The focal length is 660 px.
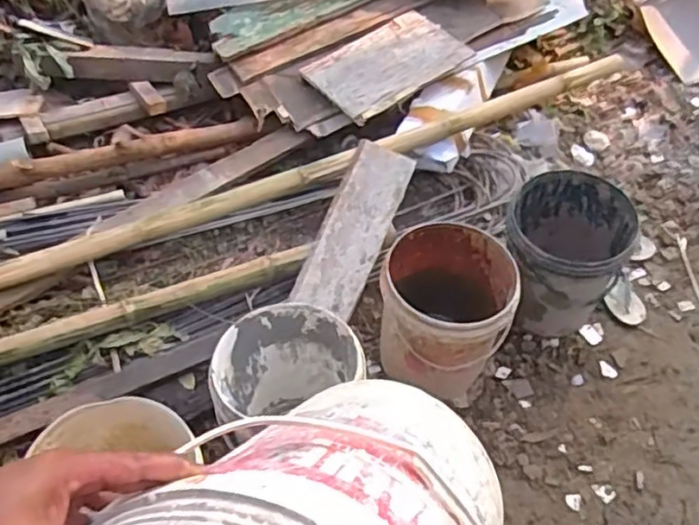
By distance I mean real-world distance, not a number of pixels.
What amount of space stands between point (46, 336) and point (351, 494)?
4.461 ft

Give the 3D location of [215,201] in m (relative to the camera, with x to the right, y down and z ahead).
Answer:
(-0.356, -0.161, 1.748)

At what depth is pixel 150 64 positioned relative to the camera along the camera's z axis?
2.11 meters

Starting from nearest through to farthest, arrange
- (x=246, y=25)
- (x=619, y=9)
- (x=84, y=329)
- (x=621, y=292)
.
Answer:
(x=84, y=329) < (x=621, y=292) < (x=246, y=25) < (x=619, y=9)

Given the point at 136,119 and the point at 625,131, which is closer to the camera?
the point at 136,119

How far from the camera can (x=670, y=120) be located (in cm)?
234.0

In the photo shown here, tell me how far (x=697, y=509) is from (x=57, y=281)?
1.65 meters

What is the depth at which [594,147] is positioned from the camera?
224.1 centimetres

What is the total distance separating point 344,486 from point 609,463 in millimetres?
1301

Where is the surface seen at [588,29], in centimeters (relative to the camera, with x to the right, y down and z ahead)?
(93.2, -90.9, 257.3)

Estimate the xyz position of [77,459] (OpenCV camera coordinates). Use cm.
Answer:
(-16.9, 12.2, 40.9)

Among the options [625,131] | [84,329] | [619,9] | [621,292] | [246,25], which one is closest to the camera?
[84,329]

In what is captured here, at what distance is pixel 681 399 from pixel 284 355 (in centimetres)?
101.5

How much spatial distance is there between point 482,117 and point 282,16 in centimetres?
72.7

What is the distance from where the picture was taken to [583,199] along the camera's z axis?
1701 millimetres

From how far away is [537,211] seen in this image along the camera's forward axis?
5.813 feet

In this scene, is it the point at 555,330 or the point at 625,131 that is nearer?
the point at 555,330

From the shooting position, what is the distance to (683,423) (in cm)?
162.4

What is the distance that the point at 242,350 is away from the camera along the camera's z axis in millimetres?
1440

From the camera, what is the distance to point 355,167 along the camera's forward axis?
5.923 ft

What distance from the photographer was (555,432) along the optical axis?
5.289ft

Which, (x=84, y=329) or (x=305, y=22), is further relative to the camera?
(x=305, y=22)

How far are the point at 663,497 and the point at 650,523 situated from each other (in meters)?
0.07
